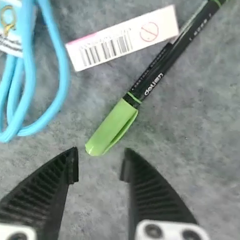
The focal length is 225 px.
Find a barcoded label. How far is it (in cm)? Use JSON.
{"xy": [123, 37], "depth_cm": 12.2}
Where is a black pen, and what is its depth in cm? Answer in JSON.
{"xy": [158, 72], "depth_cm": 13.6}
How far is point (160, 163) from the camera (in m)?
0.156
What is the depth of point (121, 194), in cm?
16.3
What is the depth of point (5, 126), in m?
0.144
